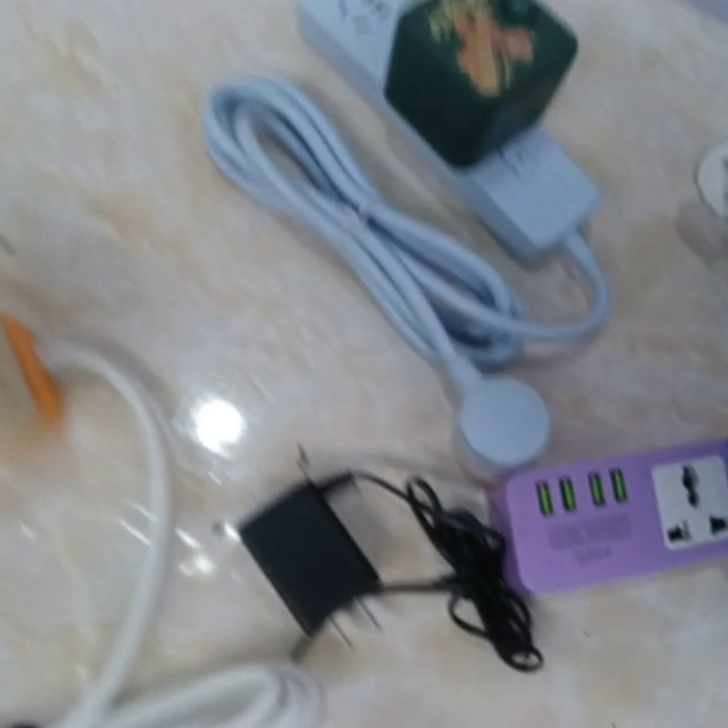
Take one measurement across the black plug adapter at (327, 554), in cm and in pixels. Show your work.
True size: about 4.7 cm
Edge pixels: (286, 493), (357, 599)
Size in the image = sqrt((357 - 286)^2 + (599 - 493)^2) = 128 px
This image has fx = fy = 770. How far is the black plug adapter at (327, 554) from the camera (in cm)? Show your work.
Depth = focal length * true size / size in the image = 770 * 4.7 / 128 = 28.3 cm
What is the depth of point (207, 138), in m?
0.343
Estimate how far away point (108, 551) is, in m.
0.296
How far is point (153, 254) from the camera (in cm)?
33.2
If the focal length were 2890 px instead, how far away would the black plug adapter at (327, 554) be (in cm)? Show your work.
Depth = focal length * true size / size in the image = 2890 * 4.7 / 128 = 106.1 cm
